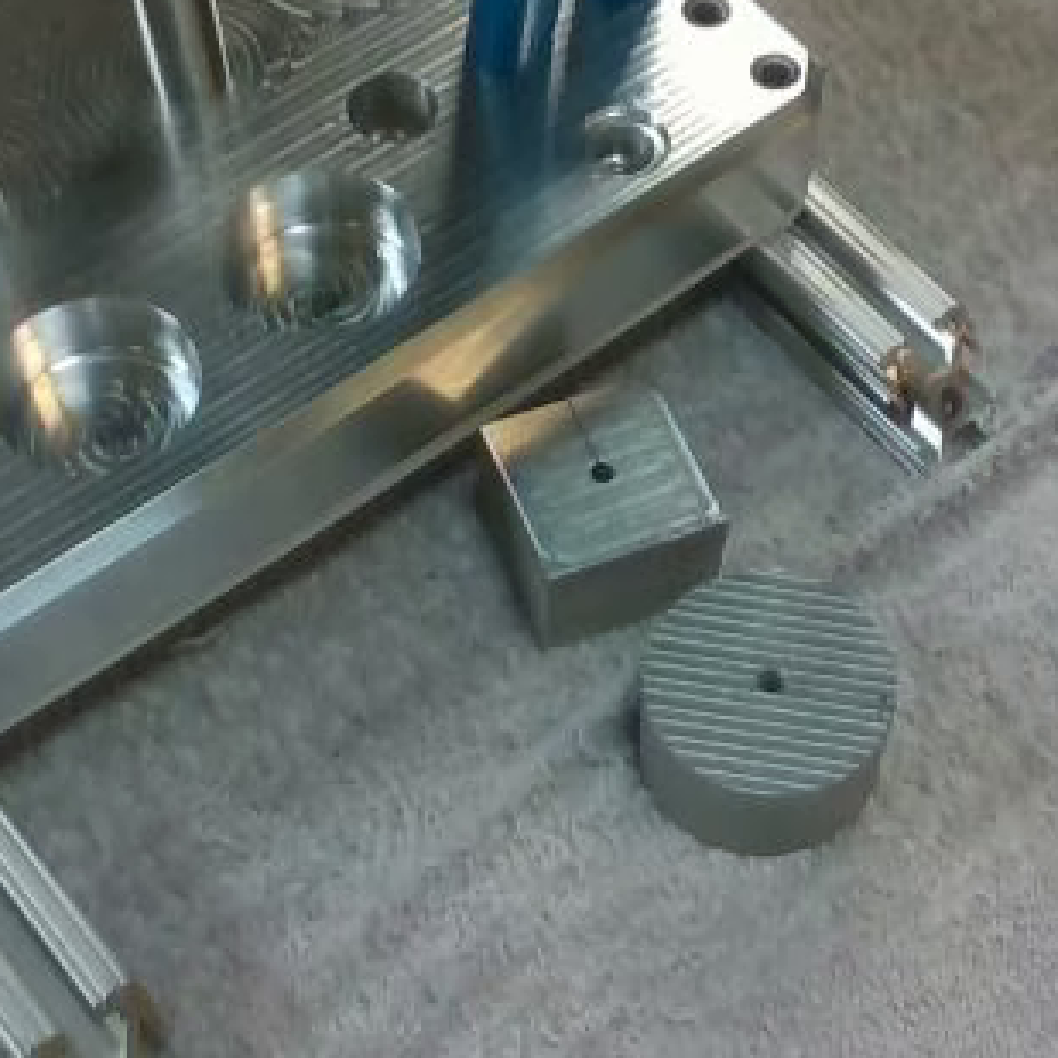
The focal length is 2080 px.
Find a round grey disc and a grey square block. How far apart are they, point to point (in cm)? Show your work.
Round grey disc: pixel (772, 710), depth ≈ 39.6 cm
Grey square block: pixel (604, 511), depth ≈ 41.6 cm
Difference across the image ≈ 5.1 cm
Depth difference = 41.6 - 39.6 = 2.0 cm
Total distance = √(difference across the image² + depth difference²) = √(5.1² + 2.0²) = 5.5 cm
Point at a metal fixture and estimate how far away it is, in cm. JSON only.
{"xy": [121, 272], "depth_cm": 40.9}
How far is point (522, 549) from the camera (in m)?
0.420
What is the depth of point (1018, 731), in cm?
42.5
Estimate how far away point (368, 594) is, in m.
0.440
